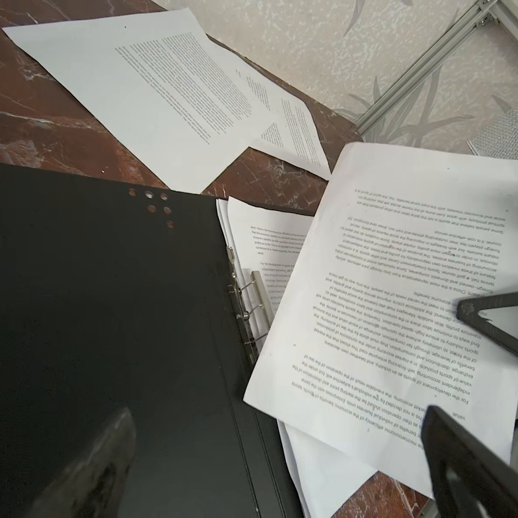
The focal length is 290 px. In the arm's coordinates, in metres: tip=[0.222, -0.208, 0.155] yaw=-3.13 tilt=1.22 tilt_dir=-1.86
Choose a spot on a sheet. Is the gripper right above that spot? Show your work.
Sheet: at (426, 229)
Where the gripper would land: (133, 459)
Error right in the image ~ 0.183 m
Error up in the image ~ 0.176 m
Image right, in the arm's axes = (cos(yaw), sin(yaw)) = (cos(-3.13), sin(-3.13)) = (-1.000, -0.012)
Image up, in the arm's axes = (-sin(yaw), cos(yaw)) = (0.012, -1.000)
Move = error right * image right + error up * image up = 0.183 * (-1.000, -0.012) + 0.176 * (0.012, -1.000) = (-0.181, -0.178) m
Goal = tip + move = (0.222, -0.208) + (-0.181, -0.178) = (0.041, -0.386) m
Distance to move = sqrt((-0.181)**2 + (-0.178)**2) = 0.254 m
Lined up (within 0.02 m)? 0.254 >= 0.02, so no
